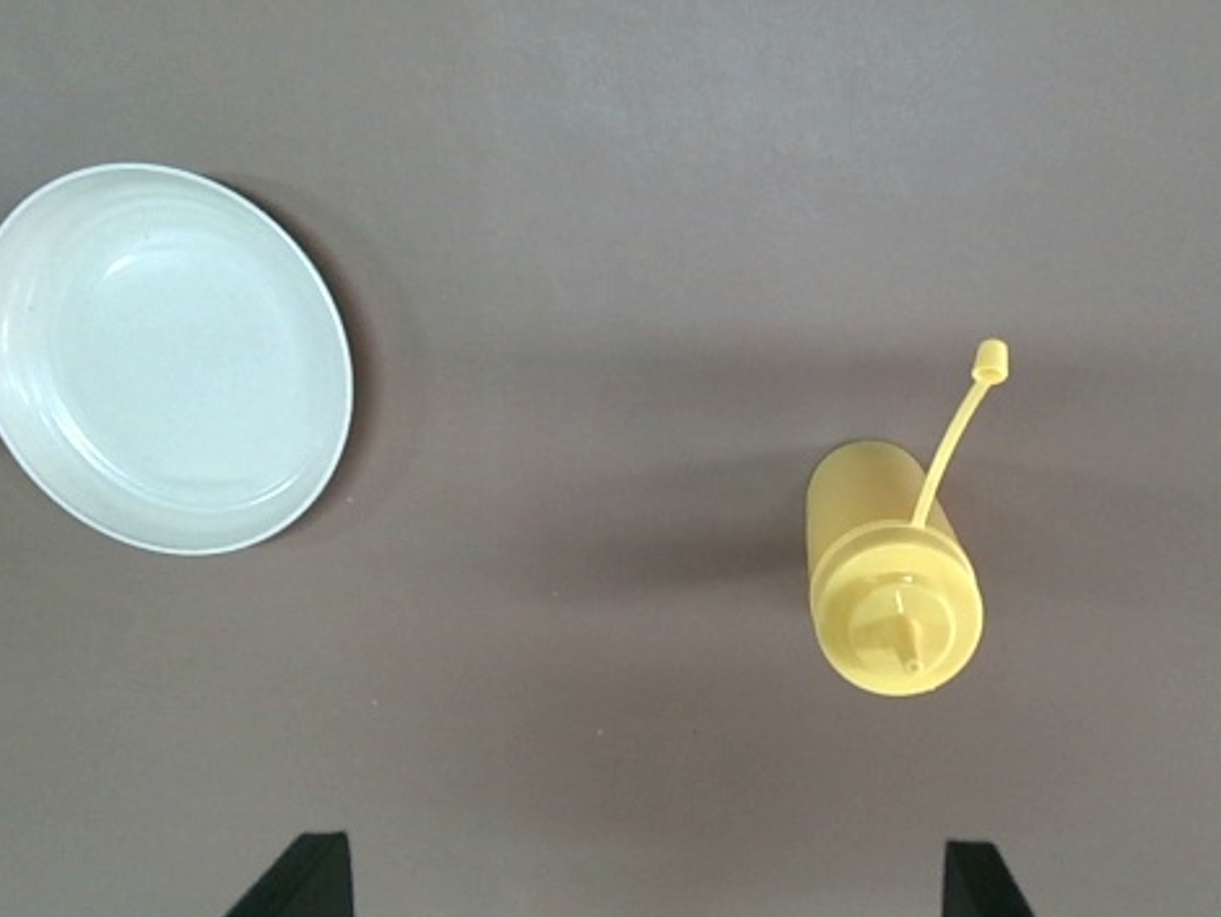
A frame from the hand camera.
How far from the camera would you say the thin yellow strap is?
(a) 314 millimeters
(b) 172 millimeters
a
Width of the cream-white plate please.
(a) 71 millimeters
(b) 343 millimeters
(c) 120 millimeters
(d) 203 millimeters
d
Measure the cream-white plate at (x=159, y=346) to the yellow bottle at (x=892, y=580), straight line.
(a) 276 millimeters
(b) 407 millimeters
b
Given the cream-white plate and the yellow bottle, return the one farther from the camera.
(a) the yellow bottle
(b) the cream-white plate
b
